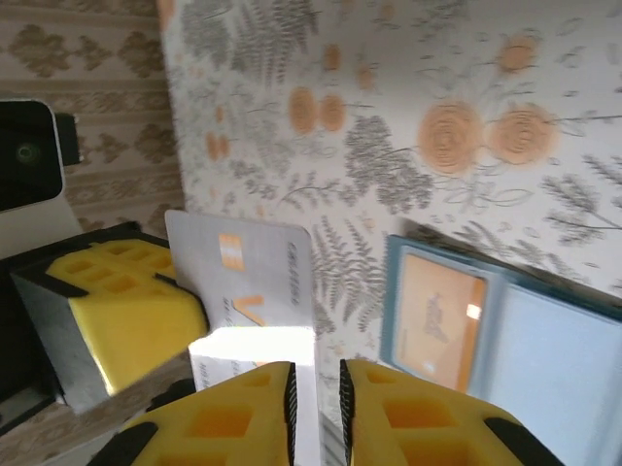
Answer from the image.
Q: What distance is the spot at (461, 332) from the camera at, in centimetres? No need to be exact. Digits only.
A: 23
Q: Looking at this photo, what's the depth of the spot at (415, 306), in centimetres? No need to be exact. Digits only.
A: 25
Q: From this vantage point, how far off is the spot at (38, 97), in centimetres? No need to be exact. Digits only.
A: 54
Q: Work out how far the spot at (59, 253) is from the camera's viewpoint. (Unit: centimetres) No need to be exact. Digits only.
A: 15
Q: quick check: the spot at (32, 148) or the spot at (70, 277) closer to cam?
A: spot at (70, 277)
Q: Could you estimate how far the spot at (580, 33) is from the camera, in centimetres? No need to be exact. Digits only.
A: 16
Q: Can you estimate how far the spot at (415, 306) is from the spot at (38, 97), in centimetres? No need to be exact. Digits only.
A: 60
